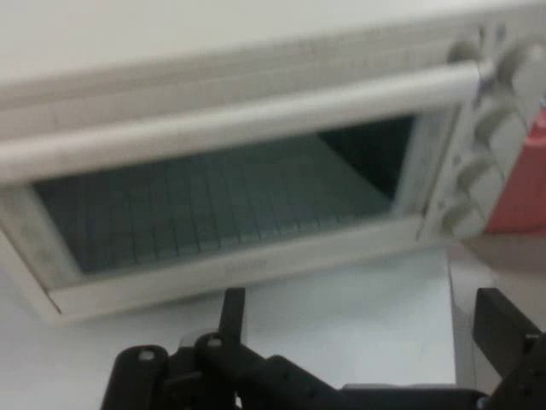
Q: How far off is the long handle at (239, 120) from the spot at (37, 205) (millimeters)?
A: 181 mm
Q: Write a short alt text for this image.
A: A slightly blurry view of a light-coloured toaster oven with its door shut, seen from above a black robot gripper.
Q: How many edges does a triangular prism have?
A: Nine edges
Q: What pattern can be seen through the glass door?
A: Thin lines, like a wire rack
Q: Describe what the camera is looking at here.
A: The camera looks down at a pale toaster oven with a long handle across its glass door and a column of knobs on the right side. It sits on a light surface, with something red just beyond it. Black gripper fingers reach in from the bottom of the view.
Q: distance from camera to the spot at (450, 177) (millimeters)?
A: 470 mm
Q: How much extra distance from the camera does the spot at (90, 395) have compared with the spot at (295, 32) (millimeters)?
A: 145 mm
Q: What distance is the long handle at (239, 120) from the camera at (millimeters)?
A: 323 mm
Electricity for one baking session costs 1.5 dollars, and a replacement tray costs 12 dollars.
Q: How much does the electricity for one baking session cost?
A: The electricity for one baking session costs 1.5 dollars.
